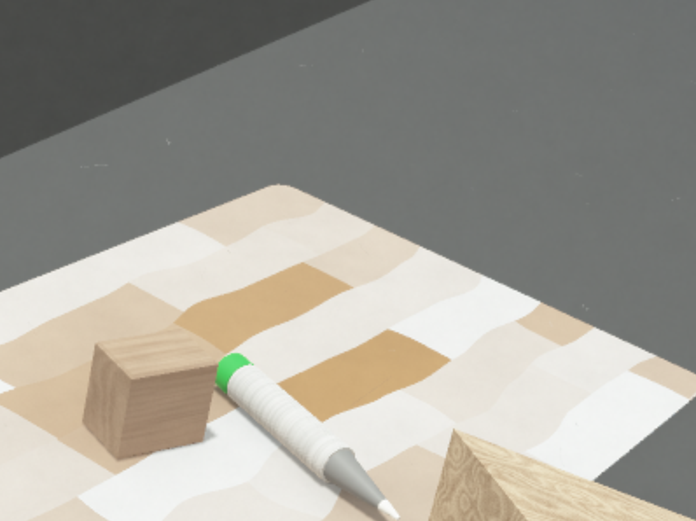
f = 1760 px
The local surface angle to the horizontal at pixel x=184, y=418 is 90°.
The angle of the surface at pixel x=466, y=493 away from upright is 0°.
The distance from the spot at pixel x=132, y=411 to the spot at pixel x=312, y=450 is 6.7 cm.
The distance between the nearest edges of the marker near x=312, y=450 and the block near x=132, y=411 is 2.4 cm.
